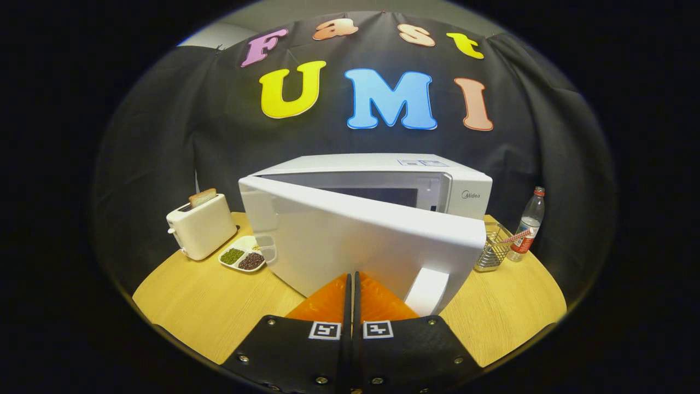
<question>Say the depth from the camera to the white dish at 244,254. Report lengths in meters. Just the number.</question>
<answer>0.395</answer>
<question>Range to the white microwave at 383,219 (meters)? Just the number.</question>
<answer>0.117</answer>
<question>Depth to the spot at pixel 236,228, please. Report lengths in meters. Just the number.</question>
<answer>0.529</answer>
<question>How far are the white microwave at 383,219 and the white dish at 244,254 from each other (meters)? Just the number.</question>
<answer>0.443</answer>
